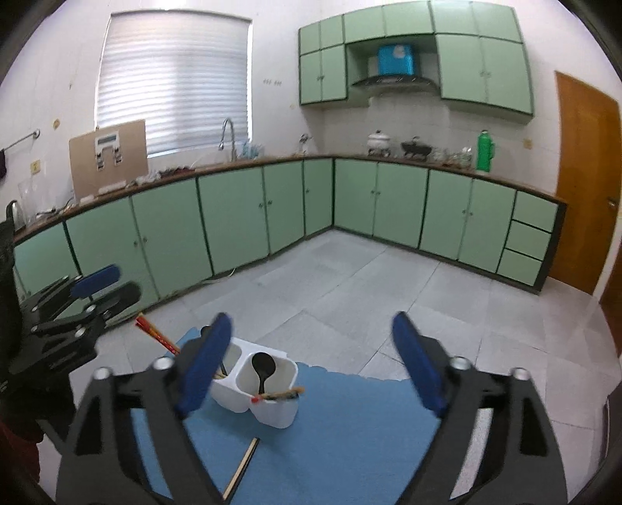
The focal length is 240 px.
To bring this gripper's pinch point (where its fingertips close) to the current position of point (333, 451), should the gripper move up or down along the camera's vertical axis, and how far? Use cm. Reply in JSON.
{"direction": "down", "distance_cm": 25.7}

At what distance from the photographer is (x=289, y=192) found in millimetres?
1874

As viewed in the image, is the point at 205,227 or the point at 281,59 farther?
the point at 281,59

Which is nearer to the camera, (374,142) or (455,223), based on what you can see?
(455,223)

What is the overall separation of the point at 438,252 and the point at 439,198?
461 mm

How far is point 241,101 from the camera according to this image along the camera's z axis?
1814 millimetres

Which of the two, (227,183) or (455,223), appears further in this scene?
(455,223)

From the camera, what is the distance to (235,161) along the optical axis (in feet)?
6.01

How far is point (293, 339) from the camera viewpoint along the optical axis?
1.13 meters

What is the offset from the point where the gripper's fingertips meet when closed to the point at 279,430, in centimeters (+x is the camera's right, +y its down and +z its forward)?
(-5.2, 24.1, 16.8)

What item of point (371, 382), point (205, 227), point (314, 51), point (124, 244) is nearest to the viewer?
point (371, 382)

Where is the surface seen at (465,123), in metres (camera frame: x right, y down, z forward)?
(1.430, -1.219, 1.623)

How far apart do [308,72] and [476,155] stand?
1.90 m

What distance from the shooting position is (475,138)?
1622mm

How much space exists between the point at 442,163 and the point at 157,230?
6.817 feet

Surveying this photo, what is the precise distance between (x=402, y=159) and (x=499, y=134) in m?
1.02

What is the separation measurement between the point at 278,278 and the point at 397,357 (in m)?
0.98

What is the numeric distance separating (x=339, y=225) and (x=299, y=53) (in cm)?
208.7

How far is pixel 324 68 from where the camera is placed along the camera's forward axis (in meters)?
1.90

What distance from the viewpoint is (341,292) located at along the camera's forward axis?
4.894 ft

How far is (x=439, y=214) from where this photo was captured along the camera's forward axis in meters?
1.69

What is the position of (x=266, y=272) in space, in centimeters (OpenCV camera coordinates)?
(-33.4, 13.3, 172.4)

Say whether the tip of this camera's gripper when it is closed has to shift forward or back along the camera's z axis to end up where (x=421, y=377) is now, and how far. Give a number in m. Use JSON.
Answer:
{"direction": "back", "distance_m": 0.045}

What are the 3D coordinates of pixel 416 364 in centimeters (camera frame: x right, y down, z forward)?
(4.6, 4.9, 9.0)

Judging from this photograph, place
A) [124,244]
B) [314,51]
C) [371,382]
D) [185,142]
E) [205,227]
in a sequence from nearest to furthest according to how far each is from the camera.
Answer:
[371,382] → [124,244] → [205,227] → [185,142] → [314,51]

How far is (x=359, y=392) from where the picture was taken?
1.192 ft

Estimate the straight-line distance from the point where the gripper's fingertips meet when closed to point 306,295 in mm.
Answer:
1367
